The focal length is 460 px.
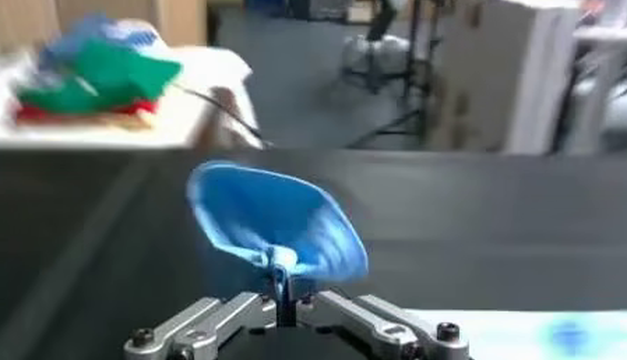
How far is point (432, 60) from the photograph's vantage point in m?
2.126

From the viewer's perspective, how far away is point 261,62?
13.258ft

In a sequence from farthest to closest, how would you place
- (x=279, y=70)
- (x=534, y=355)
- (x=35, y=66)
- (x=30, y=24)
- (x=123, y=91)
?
1. (x=279, y=70)
2. (x=30, y=24)
3. (x=35, y=66)
4. (x=123, y=91)
5. (x=534, y=355)

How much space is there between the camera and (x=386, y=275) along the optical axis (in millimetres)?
401

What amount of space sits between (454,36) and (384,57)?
6.214 feet

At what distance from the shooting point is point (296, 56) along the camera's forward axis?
13.785 feet

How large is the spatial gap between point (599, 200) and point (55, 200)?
0.592 meters

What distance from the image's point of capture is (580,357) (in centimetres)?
33.1

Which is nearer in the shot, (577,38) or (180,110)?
(180,110)

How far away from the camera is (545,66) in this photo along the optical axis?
126.8 cm

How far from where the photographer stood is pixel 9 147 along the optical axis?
58.8 cm

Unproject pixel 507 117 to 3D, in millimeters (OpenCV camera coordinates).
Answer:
(554, -179, 1383)

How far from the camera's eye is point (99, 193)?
0.495 m

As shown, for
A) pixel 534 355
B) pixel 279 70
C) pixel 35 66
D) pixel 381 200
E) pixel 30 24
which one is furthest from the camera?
pixel 279 70

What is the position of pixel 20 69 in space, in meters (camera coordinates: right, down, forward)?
(-0.645, -0.244, 0.937)

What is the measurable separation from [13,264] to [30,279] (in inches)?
1.29

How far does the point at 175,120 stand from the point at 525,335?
557mm

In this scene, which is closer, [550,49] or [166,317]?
[166,317]

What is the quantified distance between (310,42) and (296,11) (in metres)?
1.321

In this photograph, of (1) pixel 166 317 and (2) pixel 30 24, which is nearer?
(1) pixel 166 317

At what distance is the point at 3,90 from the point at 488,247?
865 mm

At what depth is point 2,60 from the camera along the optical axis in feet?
3.269

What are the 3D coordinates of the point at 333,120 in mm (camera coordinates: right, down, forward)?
(114, -370, 2894)
